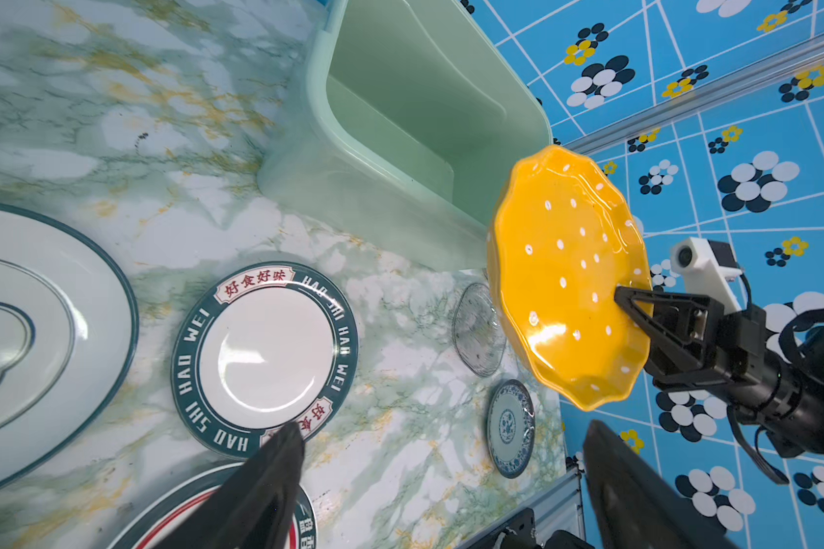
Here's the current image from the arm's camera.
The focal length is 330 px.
**Question:** I need the distance from the fingertips to the yellow scalloped plate @ 564,238. Measure in centimetres.
**Answer:** 23.5 cm.

**Question:** sideways offset the lettered dark-rimmed plate @ 266,340 vs gripper
Measure in centimetres.
**Answer:** 18.4 cm left, roughly.

**Question:** The lettered dark-rimmed plate @ 266,340 — depth (centimetres)?
**Answer:** That's 35.4 cm.

